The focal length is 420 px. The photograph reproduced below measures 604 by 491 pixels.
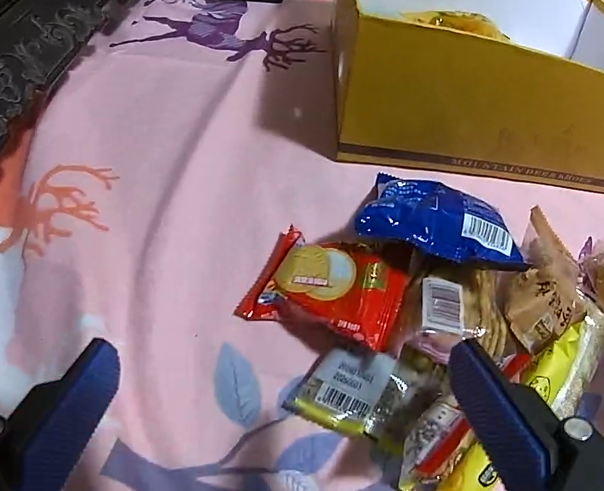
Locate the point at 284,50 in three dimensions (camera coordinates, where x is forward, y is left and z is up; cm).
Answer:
(39.4, 1.7, 19.9)

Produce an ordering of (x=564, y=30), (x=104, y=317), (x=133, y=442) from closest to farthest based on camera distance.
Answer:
(x=133, y=442)
(x=104, y=317)
(x=564, y=30)

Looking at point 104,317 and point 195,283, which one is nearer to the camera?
point 104,317

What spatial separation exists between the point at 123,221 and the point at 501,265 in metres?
0.237

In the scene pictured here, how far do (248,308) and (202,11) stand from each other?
0.382 metres

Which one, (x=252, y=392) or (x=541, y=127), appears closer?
(x=252, y=392)

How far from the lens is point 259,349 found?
9.02 inches

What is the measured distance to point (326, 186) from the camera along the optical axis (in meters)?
0.296

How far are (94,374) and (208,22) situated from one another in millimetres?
436

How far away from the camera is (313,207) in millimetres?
285

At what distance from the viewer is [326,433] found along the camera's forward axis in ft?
0.674

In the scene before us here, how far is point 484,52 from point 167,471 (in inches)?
11.71

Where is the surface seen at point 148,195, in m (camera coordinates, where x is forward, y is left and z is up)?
(0.280, 0.109, 0.035)

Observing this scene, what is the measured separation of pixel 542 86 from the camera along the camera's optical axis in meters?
0.230

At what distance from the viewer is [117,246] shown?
25.2cm

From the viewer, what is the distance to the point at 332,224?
278mm

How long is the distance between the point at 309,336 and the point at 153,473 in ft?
0.382

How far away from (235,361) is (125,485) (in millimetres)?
94

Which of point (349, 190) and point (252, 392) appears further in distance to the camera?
point (349, 190)

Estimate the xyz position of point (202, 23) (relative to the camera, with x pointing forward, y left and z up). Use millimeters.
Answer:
(414, 112, 251)

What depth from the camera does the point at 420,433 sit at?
6.81 inches

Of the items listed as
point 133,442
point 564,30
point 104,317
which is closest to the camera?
point 133,442

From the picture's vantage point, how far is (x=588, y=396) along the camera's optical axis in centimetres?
21.7
